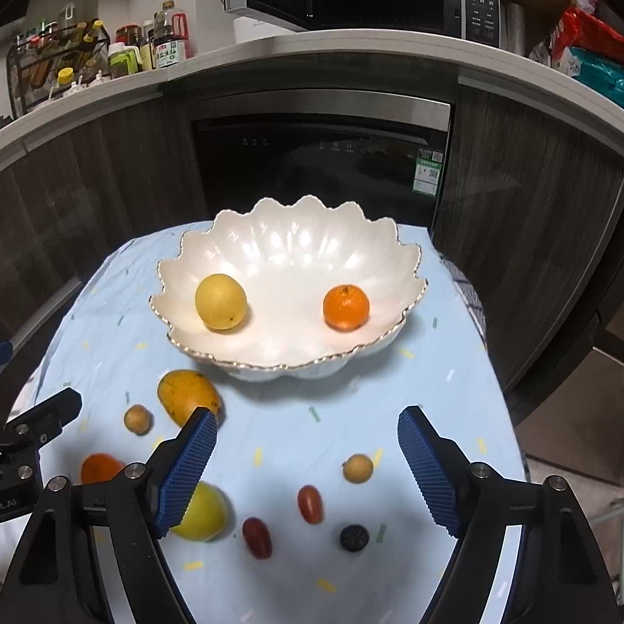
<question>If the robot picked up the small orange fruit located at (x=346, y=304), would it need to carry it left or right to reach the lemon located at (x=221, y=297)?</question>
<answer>left</answer>
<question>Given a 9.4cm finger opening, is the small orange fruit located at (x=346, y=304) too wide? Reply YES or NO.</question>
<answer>NO</answer>
